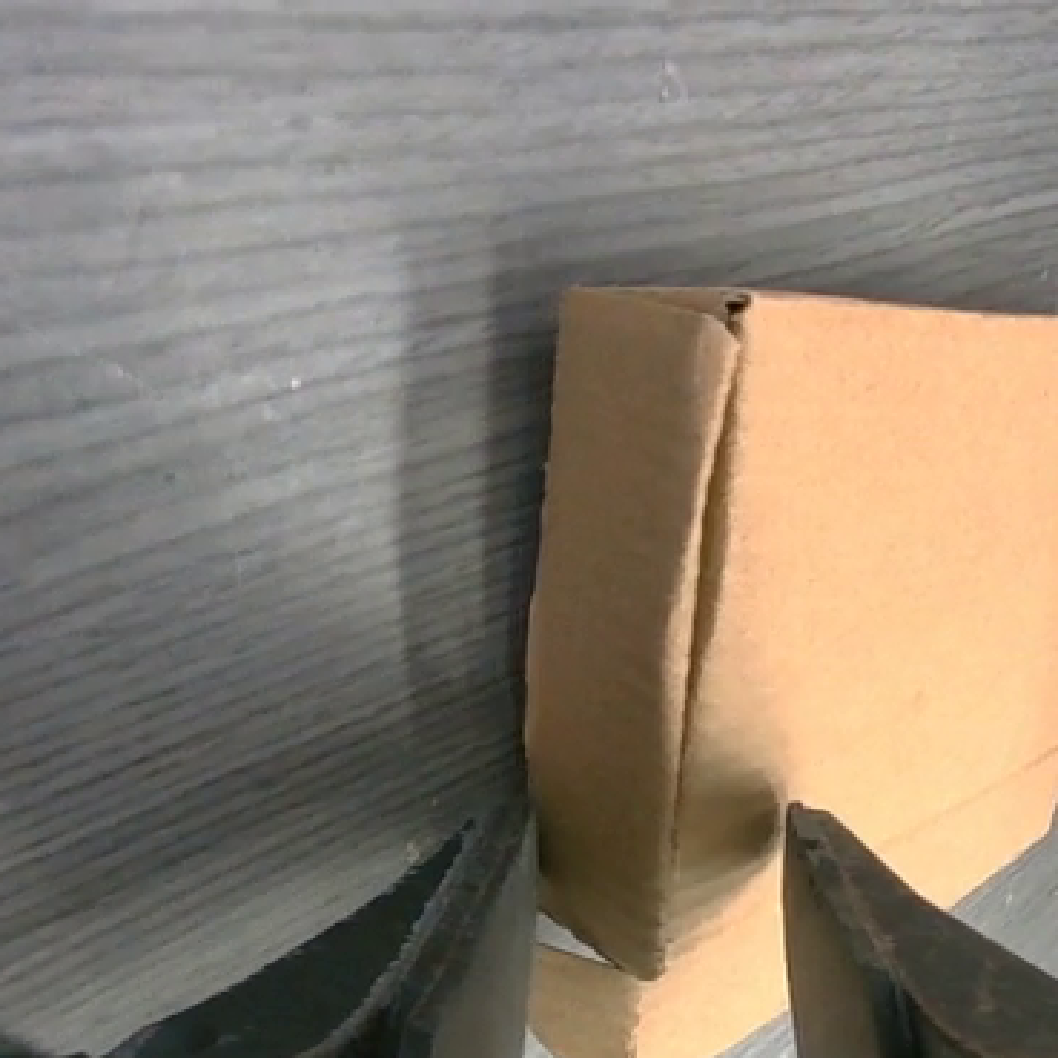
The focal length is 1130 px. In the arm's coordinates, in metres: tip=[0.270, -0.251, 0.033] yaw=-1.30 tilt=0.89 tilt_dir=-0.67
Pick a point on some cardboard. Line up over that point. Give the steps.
Cardboard: at (841, 531)
Going straight down, the gripper lands at: (657, 820)
Offset right in the picture ≈ 0.020 m
Offset up in the picture ≈ 0.038 m
Picture right, in the arm's axes = (cos(yaw), sin(yaw)) = (cos(-1.30), sin(-1.30)) = (0.267, -0.964)
Picture up, in the arm's axes = (-sin(yaw), cos(yaw)) = (0.964, 0.267)
Move = offset right · picture right + offset up · picture up = 0.020 · (0.267, -0.964) + 0.038 · (0.964, 0.267) = (0.042, -0.009) m
Goal = tip + move = (0.270, -0.251) + (0.042, -0.009) = (0.312, -0.260) m
Distance to move = √(0.042² + (-0.009)²) = 0.043 m
Lined up already (within 0.02 m)? 0.043 ≥ 0.02, so no
